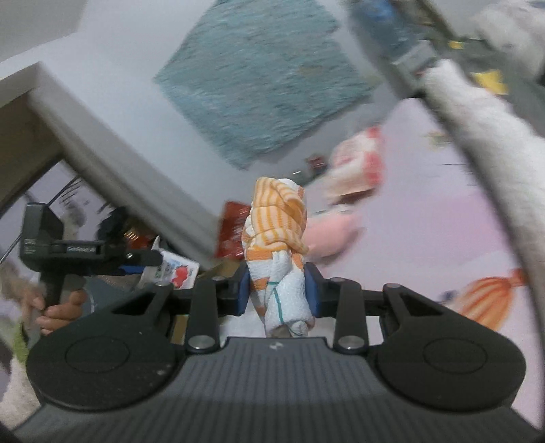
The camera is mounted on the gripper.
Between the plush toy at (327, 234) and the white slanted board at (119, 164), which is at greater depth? white slanted board
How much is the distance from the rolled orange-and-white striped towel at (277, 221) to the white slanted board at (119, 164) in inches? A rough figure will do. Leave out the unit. 77
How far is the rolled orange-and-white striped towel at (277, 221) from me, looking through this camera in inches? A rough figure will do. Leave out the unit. 5
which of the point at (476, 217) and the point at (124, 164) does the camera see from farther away point at (124, 164)
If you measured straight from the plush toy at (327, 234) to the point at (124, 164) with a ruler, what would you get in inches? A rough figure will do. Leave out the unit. 70
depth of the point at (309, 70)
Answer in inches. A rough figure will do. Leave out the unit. 53
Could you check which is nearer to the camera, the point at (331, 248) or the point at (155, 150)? point at (331, 248)
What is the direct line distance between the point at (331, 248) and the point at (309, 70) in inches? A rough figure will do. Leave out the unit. 52
